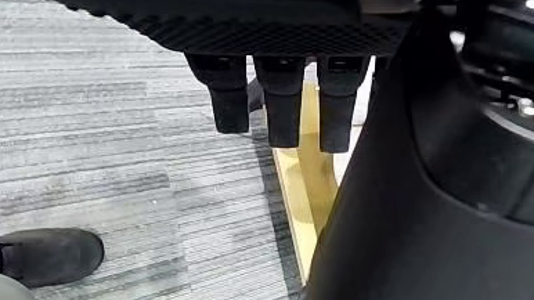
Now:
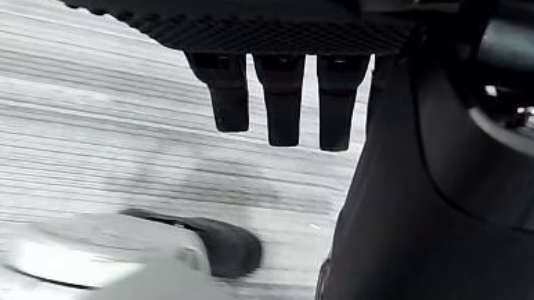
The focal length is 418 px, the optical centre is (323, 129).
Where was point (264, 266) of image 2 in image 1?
[107, 254]
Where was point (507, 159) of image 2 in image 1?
on the gripper
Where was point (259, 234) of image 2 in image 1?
[91, 226]
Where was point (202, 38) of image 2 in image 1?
on the gripper
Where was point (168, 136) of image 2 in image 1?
out of view
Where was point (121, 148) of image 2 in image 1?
out of view
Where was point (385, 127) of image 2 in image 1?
on the gripper
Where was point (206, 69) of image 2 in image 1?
on the gripper
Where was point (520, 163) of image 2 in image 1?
on the gripper
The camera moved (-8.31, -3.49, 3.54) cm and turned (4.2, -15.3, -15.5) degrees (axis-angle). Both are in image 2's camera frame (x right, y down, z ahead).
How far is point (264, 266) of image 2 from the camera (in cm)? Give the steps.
Match in image 1: (107, 254)
Lens distortion: small
Corrected for the turn = (107, 254) rotated by (-4.2, 15.3, 15.5) degrees = (204, 230)
Parallax in x = 204 - 264 = -60 px
Pixels from centre = 204 - 323 = -119 px
Depth = (focal length · move right - pixels from centre · move ahead) / parallax = (418 · (-8.31) - (-119) · 3.54) / (-60) = (-3473.58 - (-421.26)) / (-60) = -3052.32 / (-60) = 50.9 cm
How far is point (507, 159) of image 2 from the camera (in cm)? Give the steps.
Match in image 1: it moves with the camera, so can't triangulate
Depth ≈ 4.8 cm
